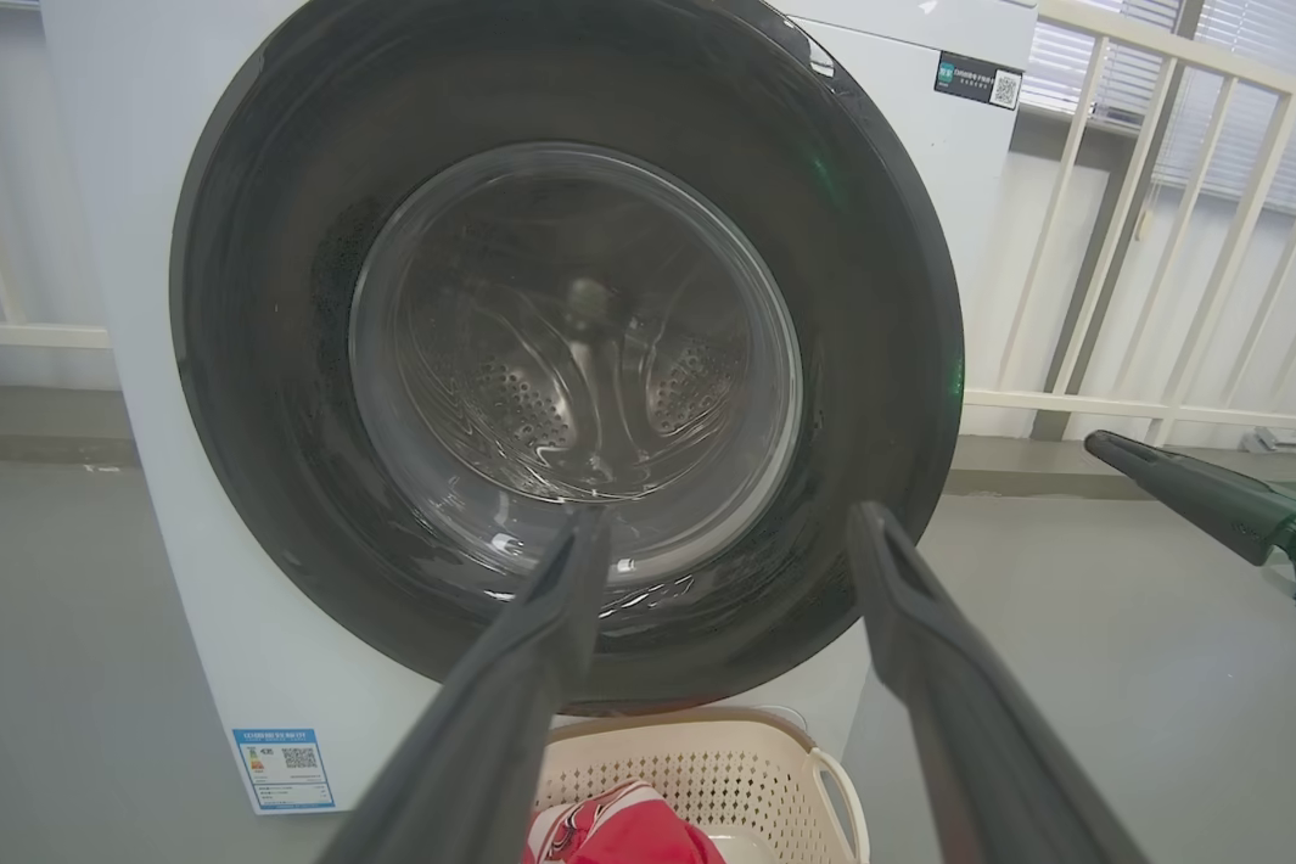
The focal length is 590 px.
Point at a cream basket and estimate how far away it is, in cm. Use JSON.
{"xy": [735, 768], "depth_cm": 61.6}
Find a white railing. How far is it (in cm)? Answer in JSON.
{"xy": [1173, 409], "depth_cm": 176.6}
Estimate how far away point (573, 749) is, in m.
0.562
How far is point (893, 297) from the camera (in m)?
0.379
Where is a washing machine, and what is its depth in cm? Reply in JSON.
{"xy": [540, 263], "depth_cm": 44.1}
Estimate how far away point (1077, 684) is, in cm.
92.9
